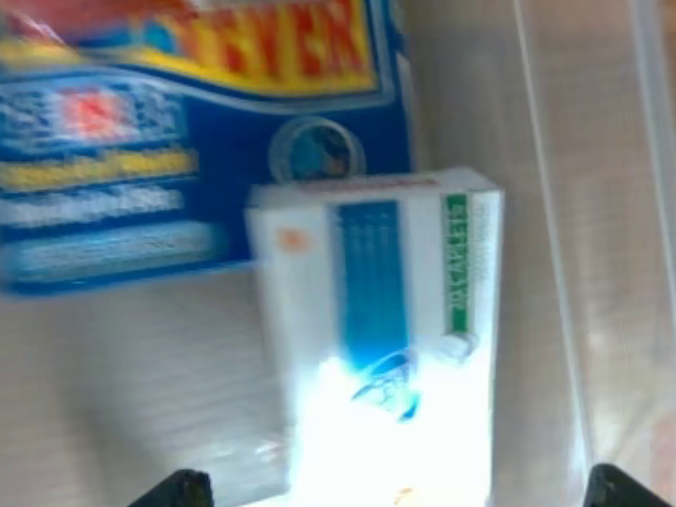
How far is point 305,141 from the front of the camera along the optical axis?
0.501ft

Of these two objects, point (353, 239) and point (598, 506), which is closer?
point (598, 506)

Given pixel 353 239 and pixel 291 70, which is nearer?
pixel 353 239

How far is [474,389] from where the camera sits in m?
0.135

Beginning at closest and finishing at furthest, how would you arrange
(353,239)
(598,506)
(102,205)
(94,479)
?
(598,506), (353,239), (102,205), (94,479)

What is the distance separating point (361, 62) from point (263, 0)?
27mm

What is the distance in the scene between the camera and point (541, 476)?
0.191 metres

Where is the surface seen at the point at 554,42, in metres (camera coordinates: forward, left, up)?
(0.194, -0.070, 0.068)

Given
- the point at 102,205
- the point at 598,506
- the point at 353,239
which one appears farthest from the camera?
the point at 102,205

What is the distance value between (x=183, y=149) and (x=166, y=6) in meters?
0.033

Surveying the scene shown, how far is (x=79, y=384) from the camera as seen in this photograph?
176 mm

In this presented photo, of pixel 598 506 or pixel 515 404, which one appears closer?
pixel 598 506

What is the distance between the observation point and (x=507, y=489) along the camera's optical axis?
0.189 metres

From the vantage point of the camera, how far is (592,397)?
193 millimetres

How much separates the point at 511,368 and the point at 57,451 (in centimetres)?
13.7

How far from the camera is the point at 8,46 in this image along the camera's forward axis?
0.144 meters

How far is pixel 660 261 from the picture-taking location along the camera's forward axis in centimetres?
19.6

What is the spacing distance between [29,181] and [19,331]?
52 mm

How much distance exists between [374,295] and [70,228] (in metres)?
0.073

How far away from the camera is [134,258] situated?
147 mm

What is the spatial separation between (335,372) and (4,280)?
0.079 meters

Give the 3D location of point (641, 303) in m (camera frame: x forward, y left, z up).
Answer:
(0.195, -0.101, -0.017)

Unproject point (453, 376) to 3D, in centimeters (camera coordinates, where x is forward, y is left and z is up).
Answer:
(13.3, -2.6, -2.7)
